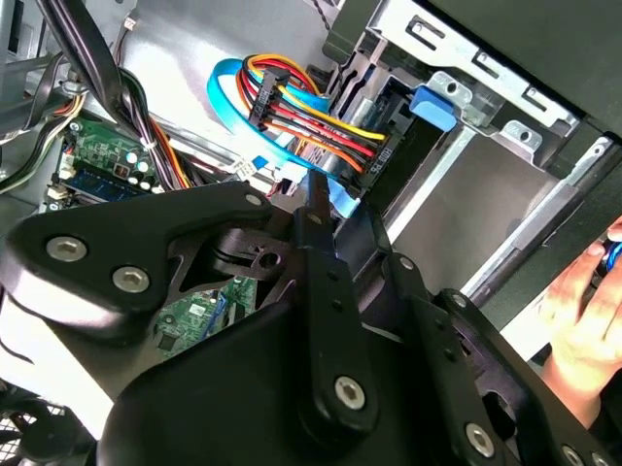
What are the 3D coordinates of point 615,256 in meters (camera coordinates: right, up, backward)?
(0.276, -0.023, -0.343)

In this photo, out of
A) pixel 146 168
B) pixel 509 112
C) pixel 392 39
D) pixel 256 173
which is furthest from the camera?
pixel 146 168

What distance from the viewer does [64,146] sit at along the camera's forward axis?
276mm

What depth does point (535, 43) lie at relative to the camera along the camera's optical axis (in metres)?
0.115

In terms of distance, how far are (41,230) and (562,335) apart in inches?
17.16

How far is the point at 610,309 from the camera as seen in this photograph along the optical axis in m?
0.327

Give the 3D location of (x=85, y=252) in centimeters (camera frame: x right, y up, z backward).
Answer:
(-3.9, -0.4, -6.7)

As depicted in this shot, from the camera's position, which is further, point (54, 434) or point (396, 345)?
point (54, 434)

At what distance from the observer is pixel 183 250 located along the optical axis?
3.51 inches

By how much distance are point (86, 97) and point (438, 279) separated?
0.878 ft

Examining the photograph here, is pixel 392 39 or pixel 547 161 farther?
pixel 547 161

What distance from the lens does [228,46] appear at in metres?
0.266

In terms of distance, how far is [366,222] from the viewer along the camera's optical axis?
0.142 meters

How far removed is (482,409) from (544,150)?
4.30 inches

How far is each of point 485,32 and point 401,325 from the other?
89 mm

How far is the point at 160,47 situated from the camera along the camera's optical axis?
265 millimetres

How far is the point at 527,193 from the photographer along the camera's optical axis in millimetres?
176

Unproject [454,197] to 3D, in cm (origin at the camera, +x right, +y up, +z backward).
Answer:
(9.1, 2.1, -24.3)

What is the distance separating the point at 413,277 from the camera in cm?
11.6

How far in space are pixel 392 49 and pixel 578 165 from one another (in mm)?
84

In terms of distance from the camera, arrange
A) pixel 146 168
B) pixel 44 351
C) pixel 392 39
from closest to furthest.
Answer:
pixel 44 351 < pixel 392 39 < pixel 146 168

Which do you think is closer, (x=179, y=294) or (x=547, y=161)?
(x=179, y=294)

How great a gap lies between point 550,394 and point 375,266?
0.058 metres
